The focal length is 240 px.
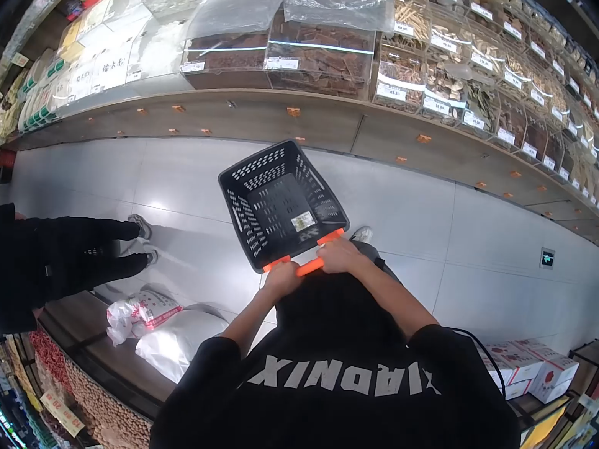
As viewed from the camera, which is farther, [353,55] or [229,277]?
[229,277]

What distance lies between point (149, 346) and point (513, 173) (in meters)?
2.215

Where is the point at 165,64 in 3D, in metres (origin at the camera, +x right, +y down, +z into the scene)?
(-0.597, -0.715, 0.749)

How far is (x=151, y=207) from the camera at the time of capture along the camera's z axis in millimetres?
1681

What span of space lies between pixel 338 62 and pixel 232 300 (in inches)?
63.14

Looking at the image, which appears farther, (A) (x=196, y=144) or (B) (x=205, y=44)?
(A) (x=196, y=144)

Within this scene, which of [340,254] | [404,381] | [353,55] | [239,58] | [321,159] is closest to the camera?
[404,381]

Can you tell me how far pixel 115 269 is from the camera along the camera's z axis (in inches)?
61.92

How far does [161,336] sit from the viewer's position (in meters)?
1.074

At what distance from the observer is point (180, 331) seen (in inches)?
44.63

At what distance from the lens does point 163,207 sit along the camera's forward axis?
171.2 cm

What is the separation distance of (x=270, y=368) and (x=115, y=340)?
58.79 inches

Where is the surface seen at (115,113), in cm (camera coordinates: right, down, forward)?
(-115.8, -70.4, 102.8)

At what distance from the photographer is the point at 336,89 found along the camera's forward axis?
28.09 inches

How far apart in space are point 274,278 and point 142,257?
1.450 m

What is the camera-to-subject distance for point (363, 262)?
53.0 centimetres

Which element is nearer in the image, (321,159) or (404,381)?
(404,381)

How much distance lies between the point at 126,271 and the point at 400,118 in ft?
6.829

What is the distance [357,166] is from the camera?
1.439 meters

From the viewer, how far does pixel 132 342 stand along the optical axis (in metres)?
1.158

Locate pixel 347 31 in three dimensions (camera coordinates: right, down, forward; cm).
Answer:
(20.1, -82.2, 74.0)

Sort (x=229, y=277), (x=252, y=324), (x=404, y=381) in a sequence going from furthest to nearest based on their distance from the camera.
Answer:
1. (x=229, y=277)
2. (x=252, y=324)
3. (x=404, y=381)

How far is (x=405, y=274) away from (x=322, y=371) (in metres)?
1.390
